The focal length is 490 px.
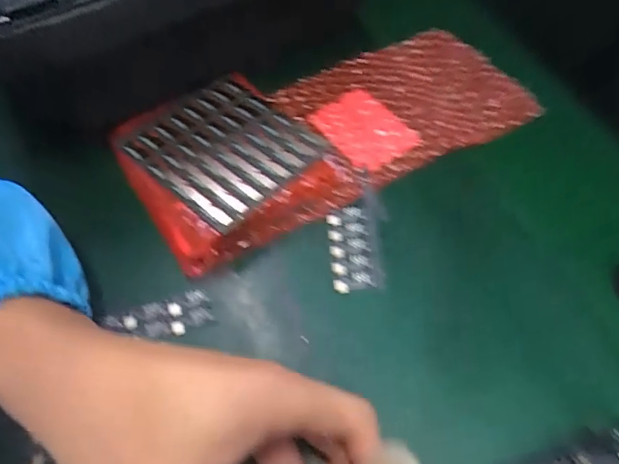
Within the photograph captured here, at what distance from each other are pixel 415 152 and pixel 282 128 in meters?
0.096

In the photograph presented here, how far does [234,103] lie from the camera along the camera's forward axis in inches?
14.43

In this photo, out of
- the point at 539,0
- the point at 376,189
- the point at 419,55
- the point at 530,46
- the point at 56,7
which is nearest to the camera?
the point at 56,7

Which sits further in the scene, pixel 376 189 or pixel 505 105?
pixel 505 105

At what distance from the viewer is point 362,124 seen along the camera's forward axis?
37.0cm

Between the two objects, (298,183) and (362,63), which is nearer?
(298,183)

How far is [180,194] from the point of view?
323 millimetres

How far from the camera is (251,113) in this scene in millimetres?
357

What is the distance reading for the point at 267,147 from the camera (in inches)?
13.29

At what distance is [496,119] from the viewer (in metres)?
0.380

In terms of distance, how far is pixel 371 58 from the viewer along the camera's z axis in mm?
416

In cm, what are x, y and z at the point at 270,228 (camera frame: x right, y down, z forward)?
(-2.4, -0.2, 32.3)

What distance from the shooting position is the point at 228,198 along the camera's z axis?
31.2cm

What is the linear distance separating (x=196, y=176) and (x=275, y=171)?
50 millimetres

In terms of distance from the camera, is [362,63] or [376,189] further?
[362,63]

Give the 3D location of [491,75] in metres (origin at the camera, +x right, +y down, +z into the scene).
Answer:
(0.147, -0.127, 0.394)

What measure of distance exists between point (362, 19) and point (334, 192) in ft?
0.755

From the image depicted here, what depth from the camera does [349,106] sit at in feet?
1.260

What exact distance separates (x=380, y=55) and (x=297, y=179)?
168mm

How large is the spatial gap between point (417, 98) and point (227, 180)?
172 millimetres

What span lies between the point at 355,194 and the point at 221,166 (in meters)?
0.091

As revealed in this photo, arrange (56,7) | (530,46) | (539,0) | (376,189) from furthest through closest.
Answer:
(530,46), (539,0), (376,189), (56,7)

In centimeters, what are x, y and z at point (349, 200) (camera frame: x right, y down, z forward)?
(2.7, -2.2, 33.6)
